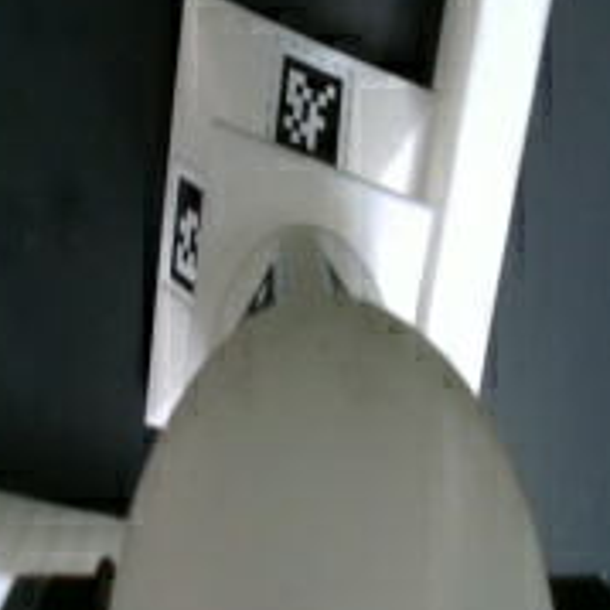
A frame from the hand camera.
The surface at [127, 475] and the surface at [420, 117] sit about 127 mm from each other.
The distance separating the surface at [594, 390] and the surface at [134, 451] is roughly 177 mm.
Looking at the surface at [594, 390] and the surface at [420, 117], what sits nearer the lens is the surface at [420, 117].
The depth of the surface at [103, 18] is 173 mm.
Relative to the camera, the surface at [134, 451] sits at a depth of 198 mm.
